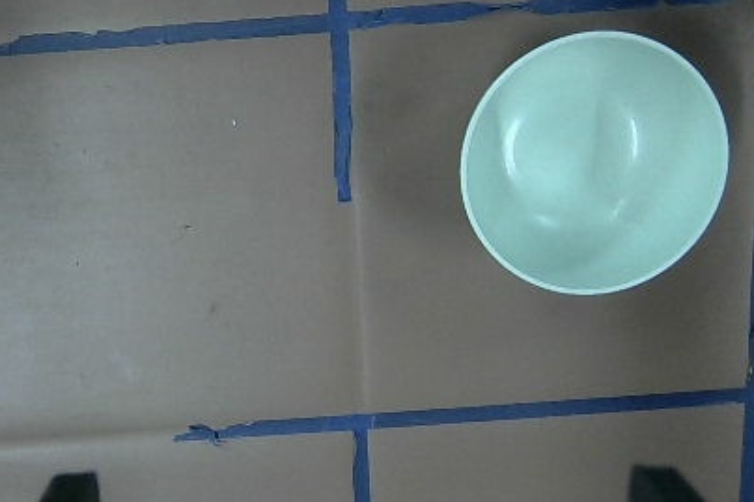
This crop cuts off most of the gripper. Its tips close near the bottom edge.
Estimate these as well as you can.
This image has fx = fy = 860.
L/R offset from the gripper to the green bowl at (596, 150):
15.5 cm right.
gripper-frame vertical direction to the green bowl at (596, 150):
Up.
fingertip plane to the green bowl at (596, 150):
32.8 cm.
